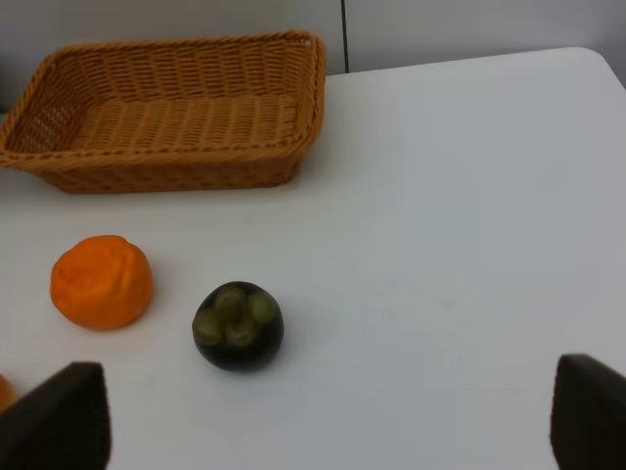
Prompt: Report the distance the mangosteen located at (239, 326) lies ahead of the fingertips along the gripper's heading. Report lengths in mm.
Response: 236

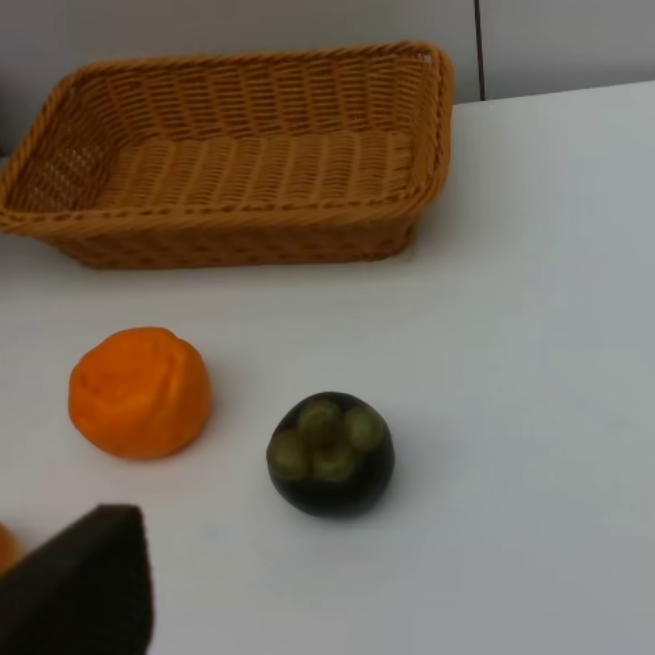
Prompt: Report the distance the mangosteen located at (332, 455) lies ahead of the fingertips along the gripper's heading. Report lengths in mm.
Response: 235

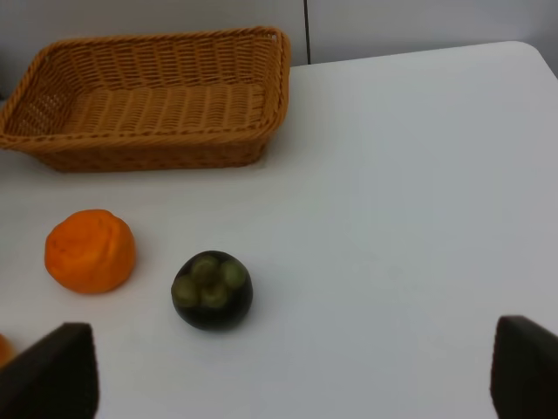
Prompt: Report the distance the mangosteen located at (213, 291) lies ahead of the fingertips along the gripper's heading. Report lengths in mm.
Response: 235

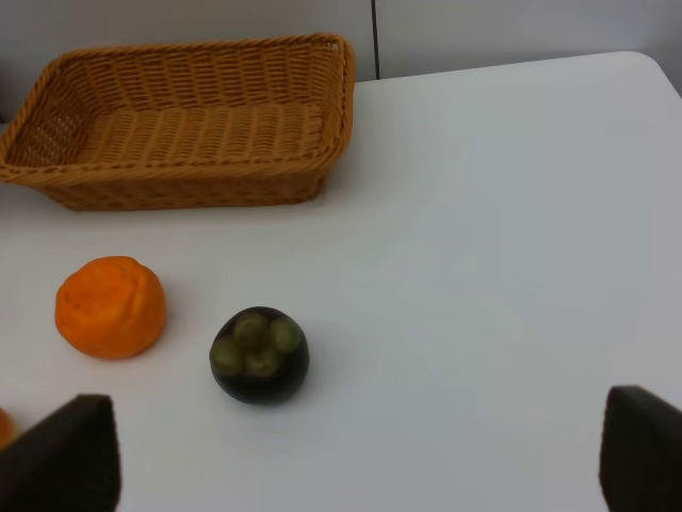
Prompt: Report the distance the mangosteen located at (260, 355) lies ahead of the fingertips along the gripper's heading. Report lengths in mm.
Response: 236

